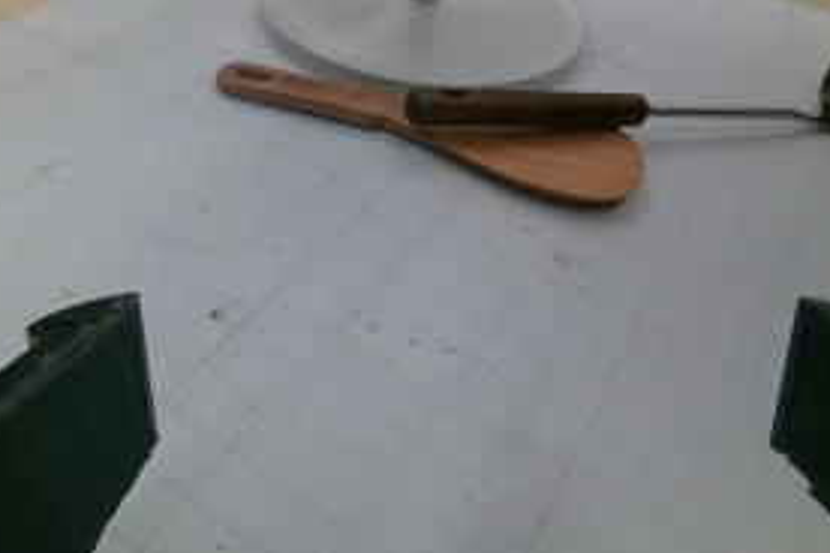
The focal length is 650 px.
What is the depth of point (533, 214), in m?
0.30
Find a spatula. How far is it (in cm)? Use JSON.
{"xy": [581, 169], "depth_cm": 31.3}
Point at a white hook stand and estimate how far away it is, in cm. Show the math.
Location: (437, 13)
Edges: (263, 6), (575, 6)
Size in the image = 575 - 263 = 312 px
Physical size ~ 20.1 cm
Distance = focal length * physical size / size in the image = 650 * 20.1 / 312 = 41.9 cm
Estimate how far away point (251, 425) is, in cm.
21.4
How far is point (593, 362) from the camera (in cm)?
24.5
